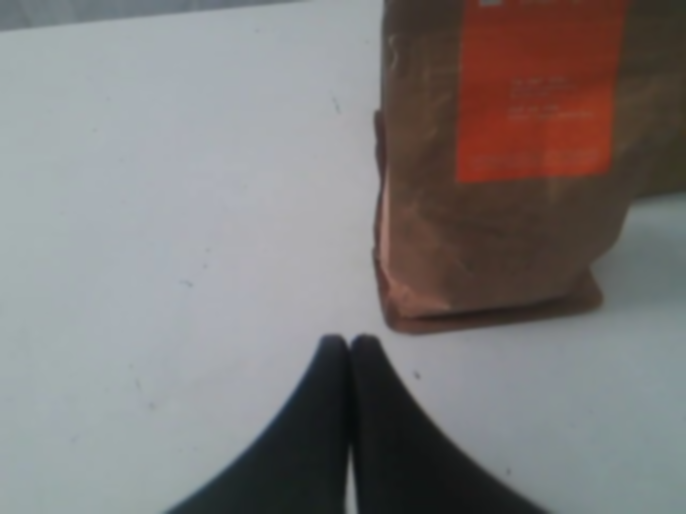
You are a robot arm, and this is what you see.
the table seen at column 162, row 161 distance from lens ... 401 millimeters
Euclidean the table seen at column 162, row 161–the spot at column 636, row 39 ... 319 millimeters
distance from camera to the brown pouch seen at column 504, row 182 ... 210 millimeters
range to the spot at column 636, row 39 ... 193 millimeters
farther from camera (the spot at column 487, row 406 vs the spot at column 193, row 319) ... The spot at column 193, row 319
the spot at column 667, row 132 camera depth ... 207 millimeters
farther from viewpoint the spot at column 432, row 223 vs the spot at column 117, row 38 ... The spot at column 117, row 38
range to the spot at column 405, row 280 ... 248 millimeters
